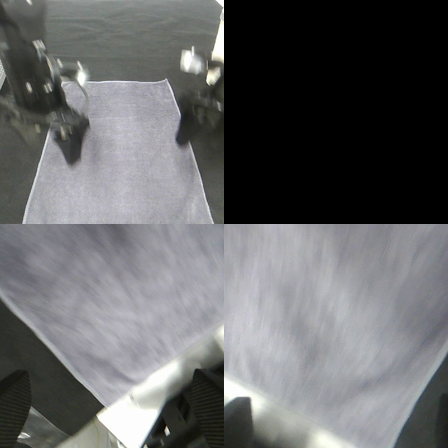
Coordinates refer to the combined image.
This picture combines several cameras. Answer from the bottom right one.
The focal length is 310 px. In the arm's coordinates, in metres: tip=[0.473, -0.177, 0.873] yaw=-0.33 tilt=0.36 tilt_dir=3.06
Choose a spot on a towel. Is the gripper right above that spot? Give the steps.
Towel: pixel (330, 290)
Where the gripper would land: (400, 307)
Error right in the picture ≈ -0.055 m
Error up in the picture ≈ 0.006 m
Picture right, in the arm's axes = (cos(yaw), sin(yaw)) = (cos(-0.33), sin(-0.33)) = (0.946, -0.324)
Picture up, in the arm's axes = (-sin(yaw), cos(yaw)) = (0.324, 0.946)
Move = error right * picture right + error up * picture up = -0.055 * (0.946, -0.324) + 0.006 * (0.324, 0.946) = (-0.050, 0.023) m
New position = tip + move = (0.473, -0.177) + (-0.050, 0.023) = (0.423, -0.154) m
Length of the move = sqrt((-0.050)^2 + 0.023^2) = 0.055 m
Lined up (within 0.02 m)? 0.055 >= 0.02, so no
